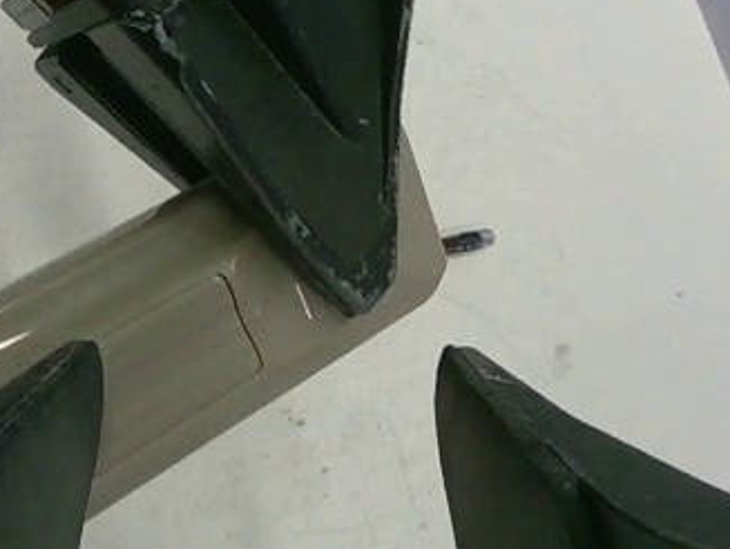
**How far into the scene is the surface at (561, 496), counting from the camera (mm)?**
89

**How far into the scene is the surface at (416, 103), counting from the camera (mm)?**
489

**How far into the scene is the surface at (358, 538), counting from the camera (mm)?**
393

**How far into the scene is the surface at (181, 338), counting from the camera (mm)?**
165

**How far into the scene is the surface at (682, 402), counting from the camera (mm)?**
537

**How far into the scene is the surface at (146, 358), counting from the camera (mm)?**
161

